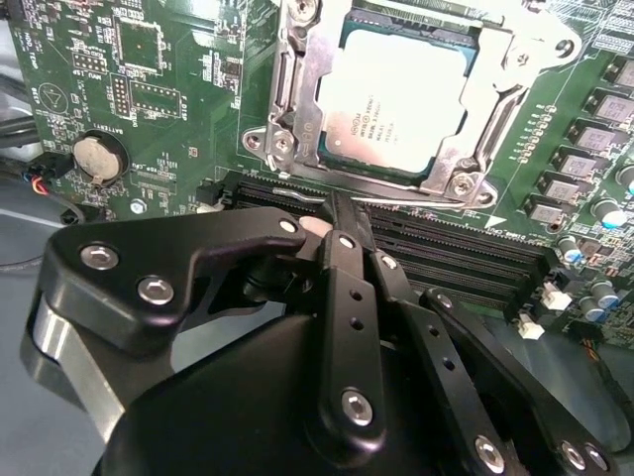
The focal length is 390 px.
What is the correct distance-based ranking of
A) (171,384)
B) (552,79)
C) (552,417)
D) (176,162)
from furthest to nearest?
(176,162), (552,79), (552,417), (171,384)

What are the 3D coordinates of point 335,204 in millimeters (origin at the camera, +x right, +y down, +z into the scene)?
(7, -11, 141)

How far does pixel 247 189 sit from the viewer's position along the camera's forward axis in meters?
0.165

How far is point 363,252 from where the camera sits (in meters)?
0.125

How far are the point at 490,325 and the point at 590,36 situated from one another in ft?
0.418

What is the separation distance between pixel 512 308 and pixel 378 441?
0.144 meters

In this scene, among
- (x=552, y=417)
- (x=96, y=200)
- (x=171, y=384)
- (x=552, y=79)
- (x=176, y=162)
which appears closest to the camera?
(x=171, y=384)

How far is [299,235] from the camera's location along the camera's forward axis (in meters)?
0.109

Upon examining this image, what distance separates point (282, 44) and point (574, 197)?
0.123 m

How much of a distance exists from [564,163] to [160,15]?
0.494ft

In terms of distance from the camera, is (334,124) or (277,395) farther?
(334,124)

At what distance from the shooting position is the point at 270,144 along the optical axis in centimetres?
15.1

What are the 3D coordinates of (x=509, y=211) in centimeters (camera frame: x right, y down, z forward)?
(7.9, -1.0, 15.9)

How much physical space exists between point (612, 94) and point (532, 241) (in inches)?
2.51

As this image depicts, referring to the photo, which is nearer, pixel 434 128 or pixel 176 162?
pixel 434 128

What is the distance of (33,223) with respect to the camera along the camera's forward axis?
19.1 cm

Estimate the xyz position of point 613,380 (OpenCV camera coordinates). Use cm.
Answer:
(13.2, 6.4, 17.2)

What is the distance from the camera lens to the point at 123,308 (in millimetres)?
64

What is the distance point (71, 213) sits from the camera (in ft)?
0.610

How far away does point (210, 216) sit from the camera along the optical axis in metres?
0.096

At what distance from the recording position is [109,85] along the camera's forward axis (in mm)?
153

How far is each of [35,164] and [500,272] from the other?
20.7 cm

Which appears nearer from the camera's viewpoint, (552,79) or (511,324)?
(552,79)
